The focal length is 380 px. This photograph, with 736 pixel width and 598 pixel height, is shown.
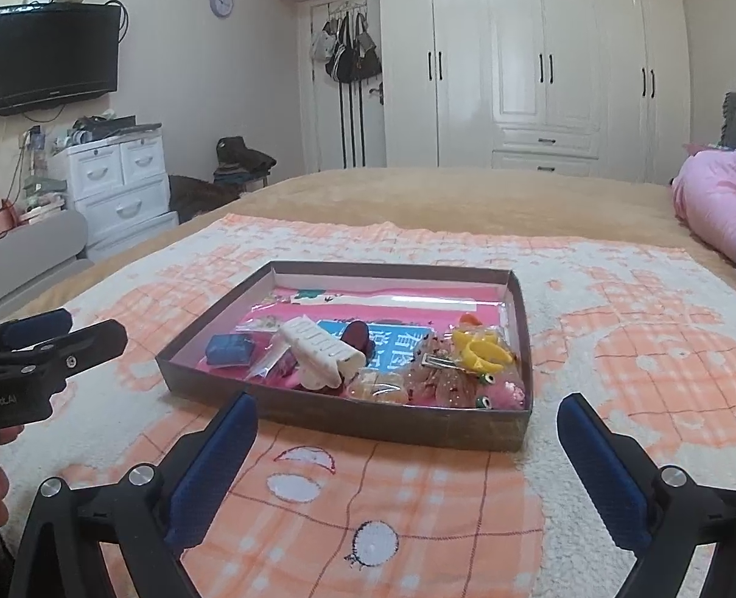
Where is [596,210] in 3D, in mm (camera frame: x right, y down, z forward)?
(591, -232, 823)

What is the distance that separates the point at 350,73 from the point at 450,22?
107.3cm

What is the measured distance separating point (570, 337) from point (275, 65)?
131.67 inches

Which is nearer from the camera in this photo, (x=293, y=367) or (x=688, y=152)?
(x=293, y=367)

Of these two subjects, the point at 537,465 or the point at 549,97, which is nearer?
the point at 537,465

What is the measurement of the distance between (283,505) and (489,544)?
120 mm

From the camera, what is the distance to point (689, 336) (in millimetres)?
288

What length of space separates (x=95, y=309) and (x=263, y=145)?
2.717 m

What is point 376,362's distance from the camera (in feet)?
1.067

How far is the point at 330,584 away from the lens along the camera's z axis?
14.6 cm

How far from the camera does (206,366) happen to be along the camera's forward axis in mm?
336

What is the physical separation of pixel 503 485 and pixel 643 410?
0.440 feet

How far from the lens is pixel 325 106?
10.390ft

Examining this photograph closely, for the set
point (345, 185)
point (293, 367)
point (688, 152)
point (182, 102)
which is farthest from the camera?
point (182, 102)

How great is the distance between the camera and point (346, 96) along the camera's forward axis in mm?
3052

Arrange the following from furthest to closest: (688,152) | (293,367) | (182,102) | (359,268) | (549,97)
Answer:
(549,97)
(182,102)
(688,152)
(359,268)
(293,367)

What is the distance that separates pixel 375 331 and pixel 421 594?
0.257 metres

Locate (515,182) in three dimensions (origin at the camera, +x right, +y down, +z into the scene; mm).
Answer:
(526, -423, 1226)

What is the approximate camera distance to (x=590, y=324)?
33.7 centimetres

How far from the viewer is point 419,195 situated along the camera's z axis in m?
1.033

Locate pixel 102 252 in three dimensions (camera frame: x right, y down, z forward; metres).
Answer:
(-1.125, -0.188, 1.274)

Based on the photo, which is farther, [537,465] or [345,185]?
[345,185]

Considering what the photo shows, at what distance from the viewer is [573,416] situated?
0.089 m
